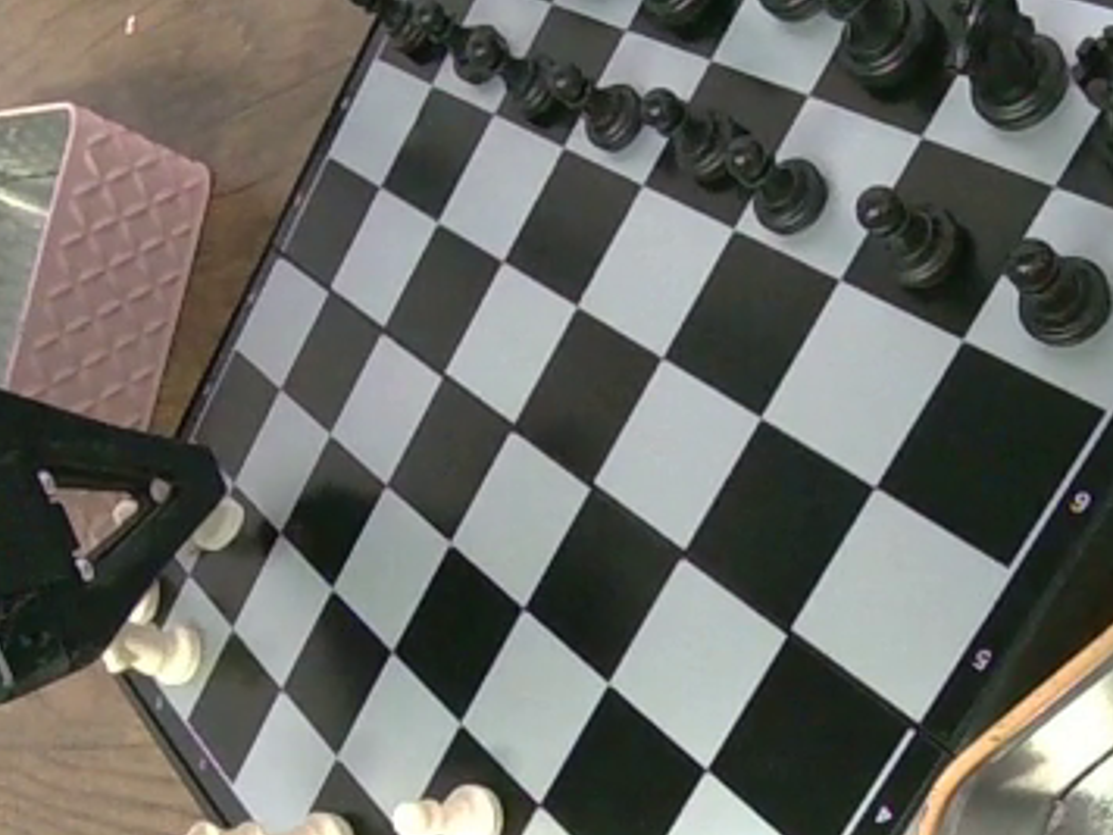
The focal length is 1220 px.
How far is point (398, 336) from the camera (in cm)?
32.6
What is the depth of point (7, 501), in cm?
25.2
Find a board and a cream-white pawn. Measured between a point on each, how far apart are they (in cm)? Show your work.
Board: at (664, 526), depth ≈ 26.0 cm
Cream-white pawn: at (464, 817), depth ≈ 26.8 cm
Gap across the image ≈ 7.7 cm
Depth gap = 26.8 - 26.0 = 0.8 cm
Distance = √(gap across the image² + depth gap²) = √(7.7² + 0.8²) = 7.7 cm
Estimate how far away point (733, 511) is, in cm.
25.0
